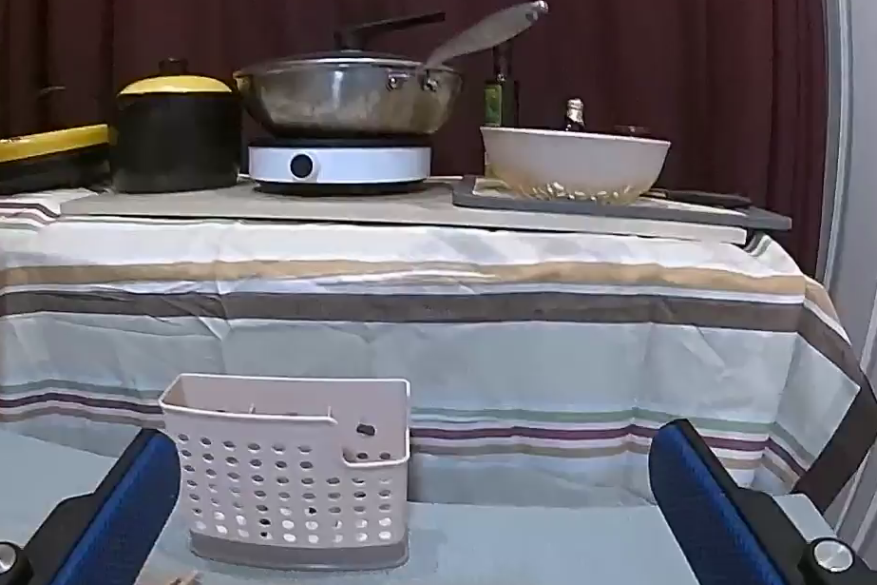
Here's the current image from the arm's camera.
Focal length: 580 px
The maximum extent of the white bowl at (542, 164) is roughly 21 cm.
